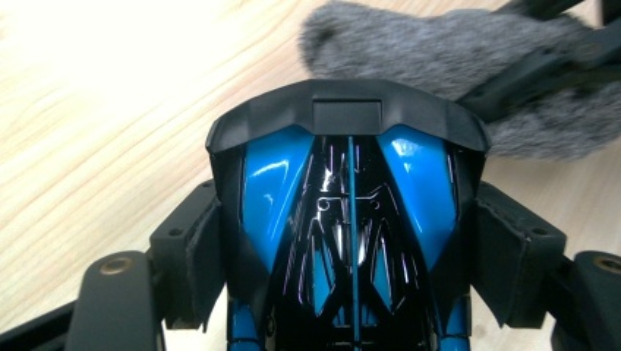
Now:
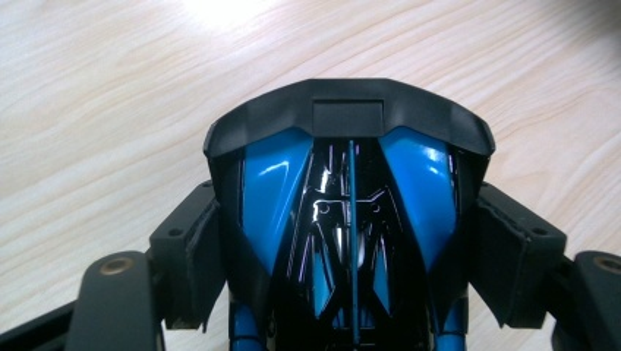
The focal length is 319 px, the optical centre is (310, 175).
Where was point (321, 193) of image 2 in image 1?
moved
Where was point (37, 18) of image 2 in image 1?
out of view
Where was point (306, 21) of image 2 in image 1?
[99, 107]
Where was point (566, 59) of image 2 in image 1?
hidden
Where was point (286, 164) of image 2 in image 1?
moved
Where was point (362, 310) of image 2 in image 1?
moved
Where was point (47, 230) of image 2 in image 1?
out of view
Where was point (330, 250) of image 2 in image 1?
moved
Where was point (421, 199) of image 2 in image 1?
moved
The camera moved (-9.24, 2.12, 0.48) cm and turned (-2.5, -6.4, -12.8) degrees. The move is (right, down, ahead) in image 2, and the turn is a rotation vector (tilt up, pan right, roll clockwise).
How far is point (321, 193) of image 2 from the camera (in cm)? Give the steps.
In image 1: it moved, so can't triangulate
Estimated depth ≈ 7.5 cm
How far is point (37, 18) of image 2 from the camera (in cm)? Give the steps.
In image 1: out of view, so can't triangulate
Estimated depth ≈ 18.5 cm
